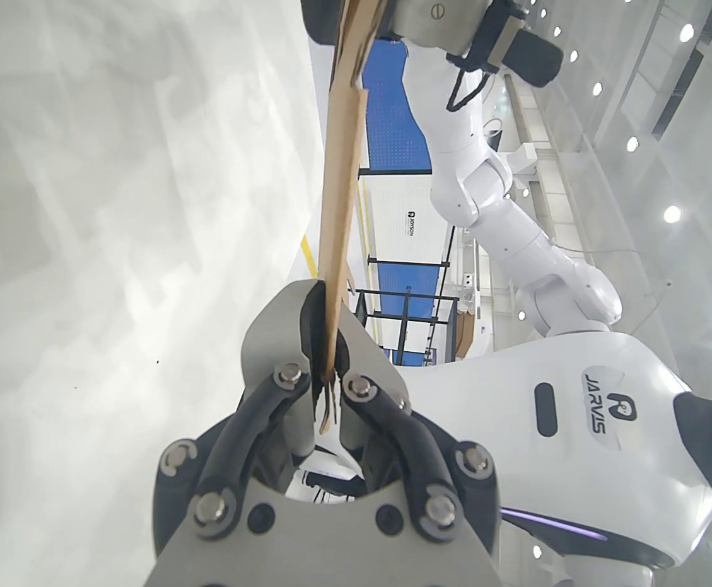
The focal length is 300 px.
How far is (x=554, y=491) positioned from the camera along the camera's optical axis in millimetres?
347

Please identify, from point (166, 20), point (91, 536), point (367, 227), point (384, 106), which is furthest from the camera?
point (367, 227)

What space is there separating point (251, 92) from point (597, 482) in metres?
0.607

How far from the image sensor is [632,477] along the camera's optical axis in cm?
31.9

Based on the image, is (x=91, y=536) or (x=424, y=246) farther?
(x=424, y=246)

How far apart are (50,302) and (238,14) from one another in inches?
14.05

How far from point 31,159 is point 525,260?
0.611 meters

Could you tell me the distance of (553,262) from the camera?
0.529 m

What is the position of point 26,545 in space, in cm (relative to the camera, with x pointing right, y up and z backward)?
(-20.1, -15.5, -13.9)

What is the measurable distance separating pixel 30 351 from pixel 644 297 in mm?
5244

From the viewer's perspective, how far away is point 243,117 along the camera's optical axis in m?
0.354

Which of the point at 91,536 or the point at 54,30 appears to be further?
the point at 91,536

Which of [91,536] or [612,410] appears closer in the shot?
[91,536]

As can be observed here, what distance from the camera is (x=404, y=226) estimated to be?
3.780m

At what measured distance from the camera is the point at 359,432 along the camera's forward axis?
0.084 metres

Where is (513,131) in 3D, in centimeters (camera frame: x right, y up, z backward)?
(285.9, 294.0, -569.8)

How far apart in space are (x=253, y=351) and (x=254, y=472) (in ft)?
0.126

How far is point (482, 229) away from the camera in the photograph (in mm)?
529

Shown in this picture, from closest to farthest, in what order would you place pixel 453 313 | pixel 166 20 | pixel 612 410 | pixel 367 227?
pixel 166 20
pixel 612 410
pixel 453 313
pixel 367 227

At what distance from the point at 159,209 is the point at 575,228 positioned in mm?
5913

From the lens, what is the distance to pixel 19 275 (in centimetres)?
14.3

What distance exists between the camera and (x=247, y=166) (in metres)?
0.375

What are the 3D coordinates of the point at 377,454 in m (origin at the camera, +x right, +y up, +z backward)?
(0.006, -0.044, -0.080)
